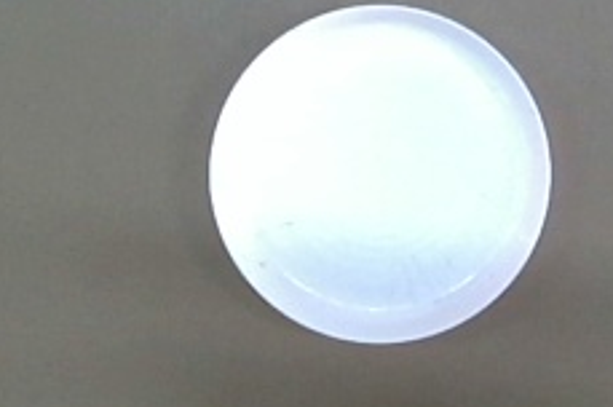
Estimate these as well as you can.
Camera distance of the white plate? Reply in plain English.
Roughly 572 millimetres from the viewpoint.
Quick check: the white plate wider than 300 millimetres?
No.
